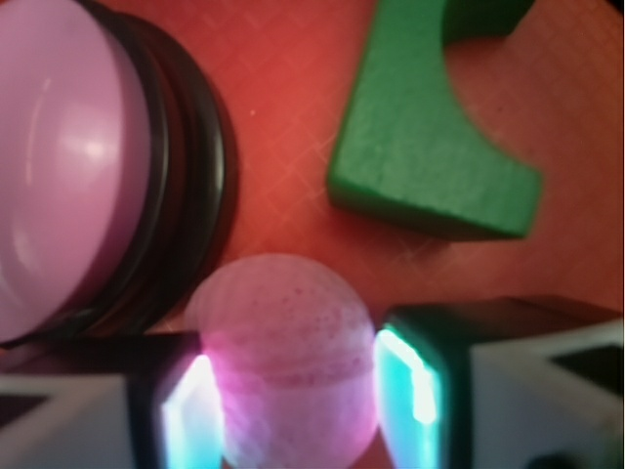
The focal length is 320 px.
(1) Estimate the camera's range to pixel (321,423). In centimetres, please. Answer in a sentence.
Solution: Relative to the camera, pixel (321,423) sits at a depth of 6.7 cm.
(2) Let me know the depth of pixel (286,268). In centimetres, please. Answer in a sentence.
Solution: From the viewpoint of this photo, pixel (286,268) is 7.2 cm away.
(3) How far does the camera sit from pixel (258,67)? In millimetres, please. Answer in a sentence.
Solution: From where the picture was taken, pixel (258,67) is about 79 mm away.
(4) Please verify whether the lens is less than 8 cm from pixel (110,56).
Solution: yes
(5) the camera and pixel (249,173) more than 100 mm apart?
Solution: no
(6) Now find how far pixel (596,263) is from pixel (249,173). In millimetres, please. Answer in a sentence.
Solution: The actual distance between pixel (249,173) and pixel (596,263) is close to 86 mm.
